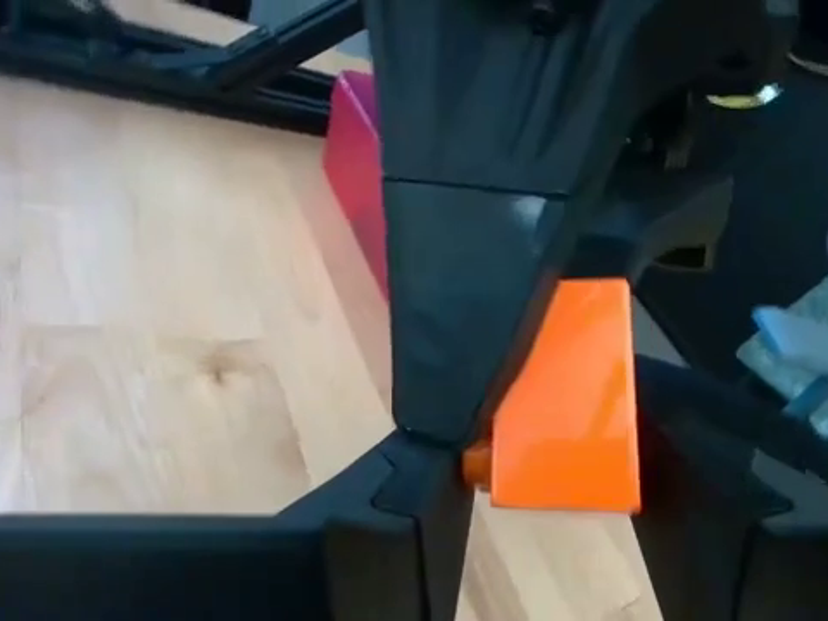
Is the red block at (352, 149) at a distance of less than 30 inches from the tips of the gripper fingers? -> yes
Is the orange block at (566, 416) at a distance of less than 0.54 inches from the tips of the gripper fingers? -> no
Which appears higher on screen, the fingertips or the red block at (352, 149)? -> the red block at (352, 149)
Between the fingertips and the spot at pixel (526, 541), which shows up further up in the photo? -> the fingertips
